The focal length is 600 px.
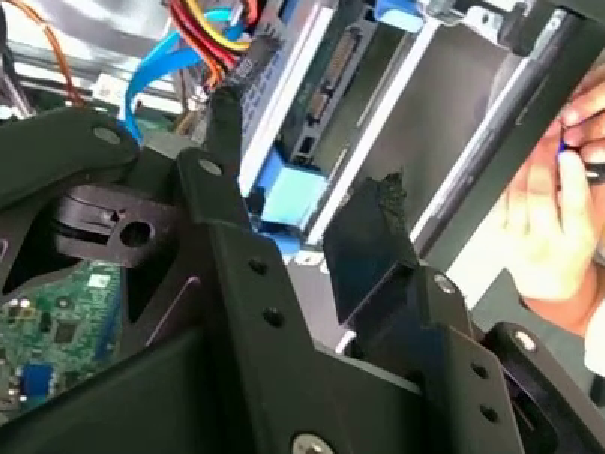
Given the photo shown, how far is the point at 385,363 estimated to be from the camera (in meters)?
0.11

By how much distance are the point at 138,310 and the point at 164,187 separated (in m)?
0.02

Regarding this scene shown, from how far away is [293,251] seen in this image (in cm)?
25.8

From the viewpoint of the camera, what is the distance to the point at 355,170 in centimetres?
25.0

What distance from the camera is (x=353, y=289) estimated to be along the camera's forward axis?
0.14 meters

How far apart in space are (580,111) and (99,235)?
44.6cm

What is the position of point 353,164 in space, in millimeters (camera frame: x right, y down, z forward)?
(21, -26, 248)

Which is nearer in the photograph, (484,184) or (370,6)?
(370,6)

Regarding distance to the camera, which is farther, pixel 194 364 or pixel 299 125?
pixel 299 125

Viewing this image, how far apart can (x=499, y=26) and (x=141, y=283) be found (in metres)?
0.18

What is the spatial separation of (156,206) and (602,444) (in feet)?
0.27

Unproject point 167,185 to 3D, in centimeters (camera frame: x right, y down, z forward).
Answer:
(-2.5, -0.8, 11.0)

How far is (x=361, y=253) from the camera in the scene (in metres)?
0.14

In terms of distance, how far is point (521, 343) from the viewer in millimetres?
119

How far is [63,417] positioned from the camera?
6.1 centimetres

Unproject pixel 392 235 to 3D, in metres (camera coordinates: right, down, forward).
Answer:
(0.020, 0.002, 0.135)

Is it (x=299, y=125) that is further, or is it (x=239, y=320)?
(x=299, y=125)

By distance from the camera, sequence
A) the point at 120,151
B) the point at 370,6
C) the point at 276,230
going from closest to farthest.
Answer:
the point at 120,151 → the point at 370,6 → the point at 276,230

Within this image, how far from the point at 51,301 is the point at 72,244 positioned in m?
0.34

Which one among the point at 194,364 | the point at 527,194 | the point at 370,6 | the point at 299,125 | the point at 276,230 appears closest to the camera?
the point at 194,364

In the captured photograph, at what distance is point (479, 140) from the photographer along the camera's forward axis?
249 mm

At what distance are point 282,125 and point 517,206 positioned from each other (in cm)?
32.0

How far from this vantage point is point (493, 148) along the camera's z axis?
24.9 centimetres
